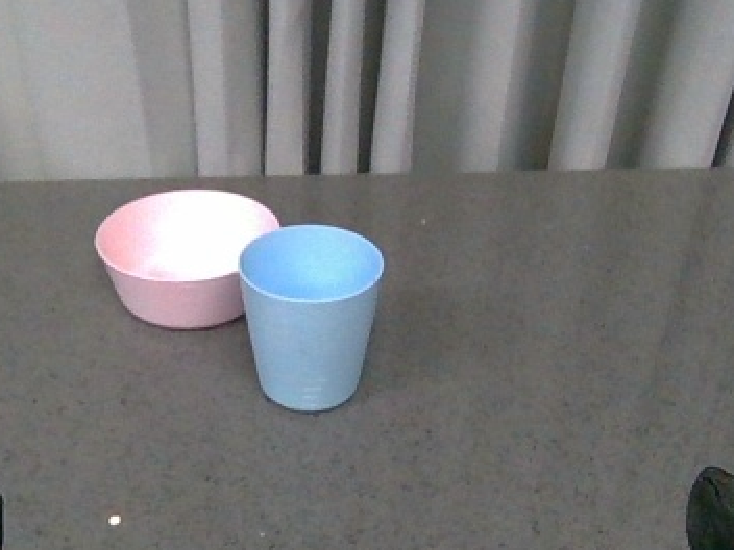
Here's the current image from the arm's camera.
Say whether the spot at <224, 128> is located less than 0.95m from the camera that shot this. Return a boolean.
True
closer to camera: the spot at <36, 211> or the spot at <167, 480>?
The spot at <167, 480>
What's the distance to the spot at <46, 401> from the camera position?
0.447m
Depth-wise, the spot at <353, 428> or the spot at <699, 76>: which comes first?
The spot at <353, 428>
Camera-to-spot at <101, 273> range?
0.562m
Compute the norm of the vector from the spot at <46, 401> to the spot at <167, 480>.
0.097m
